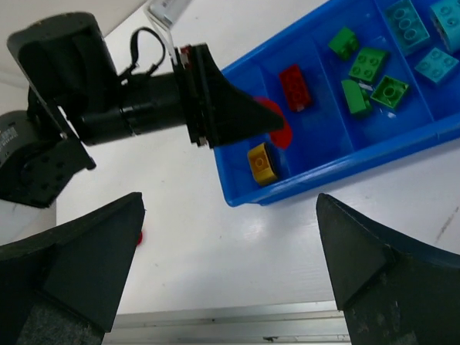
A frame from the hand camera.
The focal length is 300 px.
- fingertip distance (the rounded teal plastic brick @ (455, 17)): 0.338m
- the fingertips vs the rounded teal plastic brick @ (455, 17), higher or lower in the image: lower
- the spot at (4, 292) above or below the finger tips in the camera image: below
